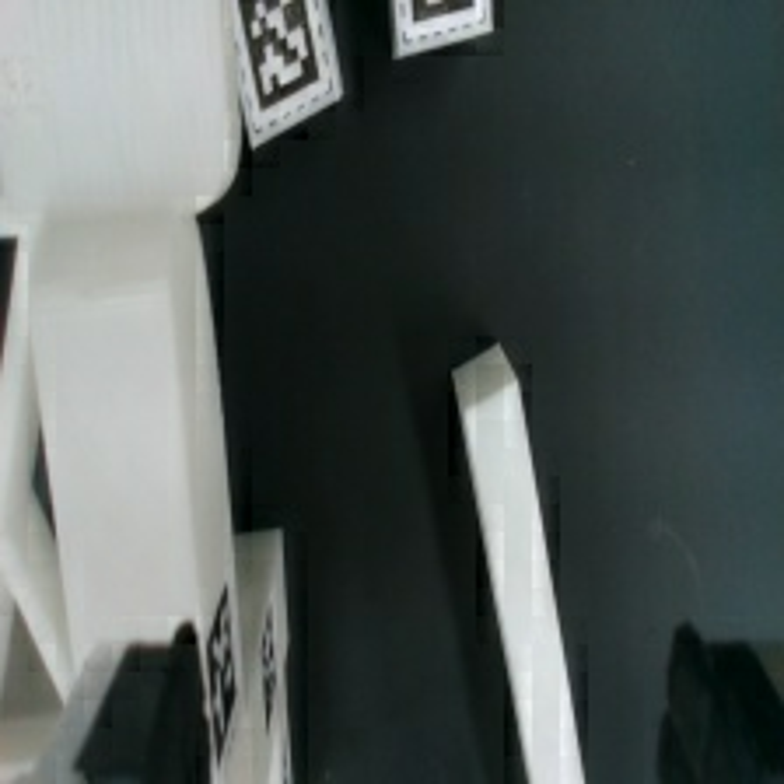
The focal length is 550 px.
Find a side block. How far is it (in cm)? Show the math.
Position in the image: (488, 393)
Opposite edges: (493, 573), (548, 563)
Size in pixels = sqrt((548 - 493)^2 + (573 - 563)^2) = 56 px
Actual size: about 2.1 cm
Distance = focal length * actual size / size in pixels = 550 * 2.1 / 56 = 20.6 cm
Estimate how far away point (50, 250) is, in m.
0.12
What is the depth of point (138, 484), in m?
0.12
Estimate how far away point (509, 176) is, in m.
0.21
